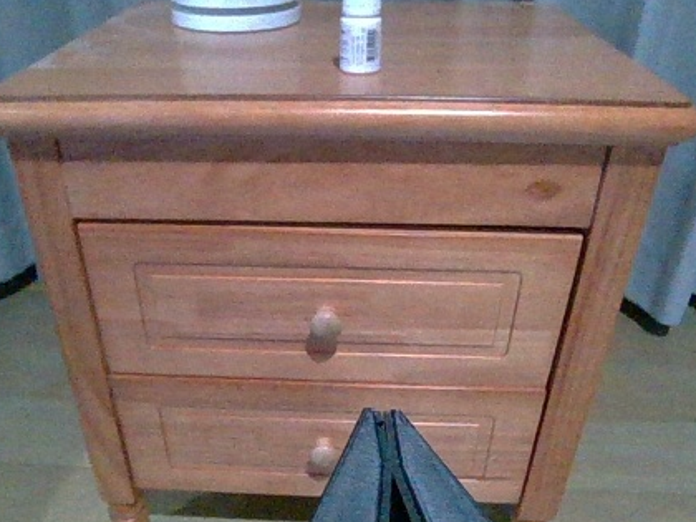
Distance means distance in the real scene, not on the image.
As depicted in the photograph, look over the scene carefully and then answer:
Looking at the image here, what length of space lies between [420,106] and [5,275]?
2.985 ft

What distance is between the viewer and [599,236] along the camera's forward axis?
0.484 m

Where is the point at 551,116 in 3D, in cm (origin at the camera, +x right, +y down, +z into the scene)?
(13.0, -9.2, 43.1)

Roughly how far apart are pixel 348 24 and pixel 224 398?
12.87 inches

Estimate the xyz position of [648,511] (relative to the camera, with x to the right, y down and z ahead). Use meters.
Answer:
(0.353, 0.294, 0.772)

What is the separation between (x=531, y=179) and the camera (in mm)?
465

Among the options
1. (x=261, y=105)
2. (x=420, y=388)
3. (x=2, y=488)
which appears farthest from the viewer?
(x=2, y=488)

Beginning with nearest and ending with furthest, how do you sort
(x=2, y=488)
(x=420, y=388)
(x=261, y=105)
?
(x=261, y=105)
(x=420, y=388)
(x=2, y=488)

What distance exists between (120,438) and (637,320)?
33.63 inches

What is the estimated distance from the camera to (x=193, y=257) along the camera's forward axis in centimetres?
50.3

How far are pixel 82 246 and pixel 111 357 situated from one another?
0.111 metres

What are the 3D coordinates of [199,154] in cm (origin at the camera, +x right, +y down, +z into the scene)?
(-10.3, -7.4, 45.9)

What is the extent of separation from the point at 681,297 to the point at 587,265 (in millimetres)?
637

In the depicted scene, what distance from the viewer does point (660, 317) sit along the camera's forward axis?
105.6 centimetres

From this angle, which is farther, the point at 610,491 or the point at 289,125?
the point at 610,491

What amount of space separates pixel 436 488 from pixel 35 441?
887mm

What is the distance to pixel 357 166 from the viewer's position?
0.462m

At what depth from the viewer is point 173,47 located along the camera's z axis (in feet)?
1.848

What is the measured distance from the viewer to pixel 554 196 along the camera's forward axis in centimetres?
47.1

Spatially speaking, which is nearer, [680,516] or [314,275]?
[314,275]

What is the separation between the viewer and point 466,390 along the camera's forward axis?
565 millimetres

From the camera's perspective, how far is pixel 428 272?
504mm

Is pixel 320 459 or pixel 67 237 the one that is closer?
pixel 67 237
